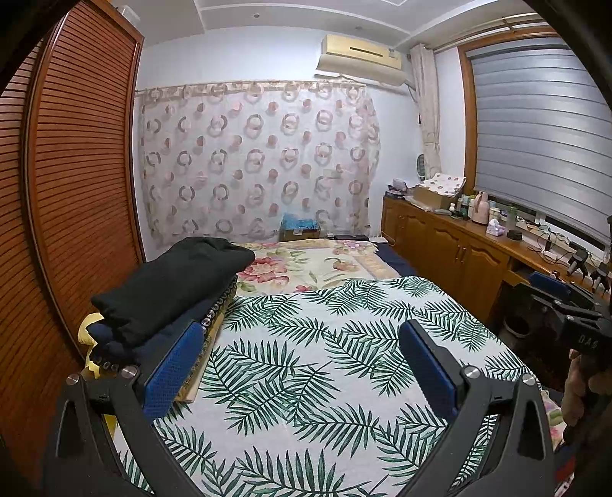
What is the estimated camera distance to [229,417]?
9.03 inches

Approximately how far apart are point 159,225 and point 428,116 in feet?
8.658

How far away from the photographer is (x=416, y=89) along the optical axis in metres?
1.600

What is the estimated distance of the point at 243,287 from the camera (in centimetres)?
99.4

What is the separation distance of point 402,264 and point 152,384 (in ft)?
4.520

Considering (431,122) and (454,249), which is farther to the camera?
(431,122)

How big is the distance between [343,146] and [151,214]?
1847 mm

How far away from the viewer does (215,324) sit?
342mm

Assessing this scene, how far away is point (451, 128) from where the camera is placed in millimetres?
1513

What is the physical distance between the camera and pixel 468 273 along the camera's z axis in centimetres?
121.1

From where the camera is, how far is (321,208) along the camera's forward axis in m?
2.096

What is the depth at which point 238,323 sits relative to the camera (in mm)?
396

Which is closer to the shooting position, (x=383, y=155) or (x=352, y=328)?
(x=352, y=328)

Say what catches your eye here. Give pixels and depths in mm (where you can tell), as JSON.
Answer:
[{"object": "slatted wooden wardrobe", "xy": [77, 183]}, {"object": "palm-leaf cloth", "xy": [325, 363], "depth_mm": 322}, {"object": "floral blanket", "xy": [306, 263], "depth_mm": 1245}, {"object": "patterned curtain", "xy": [260, 161], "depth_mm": 1866}, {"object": "wooden cabinet", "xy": [451, 244], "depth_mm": 1353}]

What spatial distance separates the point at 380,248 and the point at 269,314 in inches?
48.13

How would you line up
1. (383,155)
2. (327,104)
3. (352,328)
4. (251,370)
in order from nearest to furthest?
(251,370) < (352,328) < (327,104) < (383,155)

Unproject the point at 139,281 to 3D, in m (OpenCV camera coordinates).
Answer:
(-0.252, 0.036, 0.311)

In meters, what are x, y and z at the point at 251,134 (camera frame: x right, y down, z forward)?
(-0.396, -1.039, 1.763)
